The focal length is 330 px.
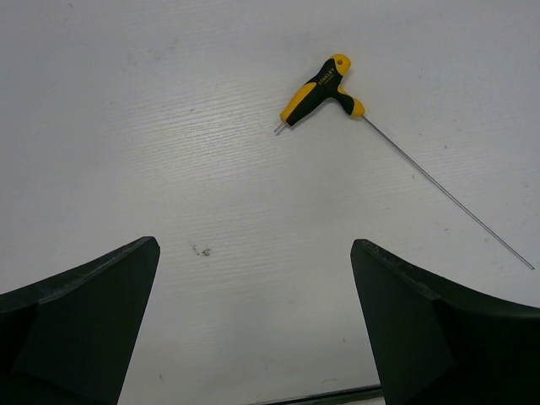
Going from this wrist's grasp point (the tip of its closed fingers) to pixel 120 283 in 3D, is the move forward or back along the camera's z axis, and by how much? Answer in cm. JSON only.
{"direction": "back", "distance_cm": 3.6}

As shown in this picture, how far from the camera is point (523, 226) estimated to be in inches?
11.13

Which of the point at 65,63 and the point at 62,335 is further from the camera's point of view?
the point at 65,63

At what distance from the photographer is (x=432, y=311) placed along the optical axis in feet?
0.26

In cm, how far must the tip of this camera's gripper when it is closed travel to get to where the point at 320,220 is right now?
15.0

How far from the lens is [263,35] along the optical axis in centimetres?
30.2

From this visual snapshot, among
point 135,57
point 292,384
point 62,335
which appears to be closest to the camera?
point 62,335

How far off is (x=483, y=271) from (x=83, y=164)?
0.37 metres

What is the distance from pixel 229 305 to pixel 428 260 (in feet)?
0.58

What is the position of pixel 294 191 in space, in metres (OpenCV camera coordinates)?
(0.024, -0.014, 0.292)

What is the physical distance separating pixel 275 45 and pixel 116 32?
0.494 feet

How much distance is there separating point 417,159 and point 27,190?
35.6 centimetres

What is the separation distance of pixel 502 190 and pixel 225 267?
25.2 cm

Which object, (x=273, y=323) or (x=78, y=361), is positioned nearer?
(x=78, y=361)

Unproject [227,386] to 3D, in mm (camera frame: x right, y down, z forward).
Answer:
(-34, 155, 284)

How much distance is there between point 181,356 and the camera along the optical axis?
0.942 ft

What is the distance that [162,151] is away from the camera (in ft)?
0.98

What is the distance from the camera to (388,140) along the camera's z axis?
0.952ft

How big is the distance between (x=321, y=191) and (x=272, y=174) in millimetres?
46

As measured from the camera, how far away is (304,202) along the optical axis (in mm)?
291

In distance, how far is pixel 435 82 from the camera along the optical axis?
0.961 feet

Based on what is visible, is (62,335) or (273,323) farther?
(273,323)

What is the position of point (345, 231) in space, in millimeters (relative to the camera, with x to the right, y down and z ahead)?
(69, 21, 288)

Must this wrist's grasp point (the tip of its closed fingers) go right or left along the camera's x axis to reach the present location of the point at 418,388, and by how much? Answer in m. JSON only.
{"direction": "right", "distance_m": 0.045}

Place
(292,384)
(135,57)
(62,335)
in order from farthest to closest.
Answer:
(135,57) > (292,384) > (62,335)

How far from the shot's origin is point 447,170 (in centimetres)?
28.8

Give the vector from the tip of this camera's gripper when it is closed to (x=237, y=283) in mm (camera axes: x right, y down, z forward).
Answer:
(-20, 49, 140)
